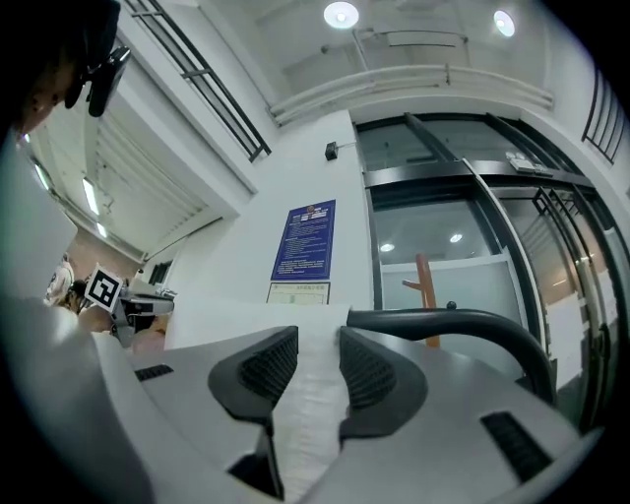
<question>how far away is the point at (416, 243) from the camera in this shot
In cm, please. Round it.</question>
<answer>about 90 cm</answer>
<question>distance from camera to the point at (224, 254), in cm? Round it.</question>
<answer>about 102 cm</answer>
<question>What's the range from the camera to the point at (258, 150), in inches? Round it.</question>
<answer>about 67 in</answer>
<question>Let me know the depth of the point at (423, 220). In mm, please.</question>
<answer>about 965 mm</answer>
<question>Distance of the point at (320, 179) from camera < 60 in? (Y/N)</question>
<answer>Y</answer>
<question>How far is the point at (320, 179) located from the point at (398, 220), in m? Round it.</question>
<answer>about 0.65 m</answer>
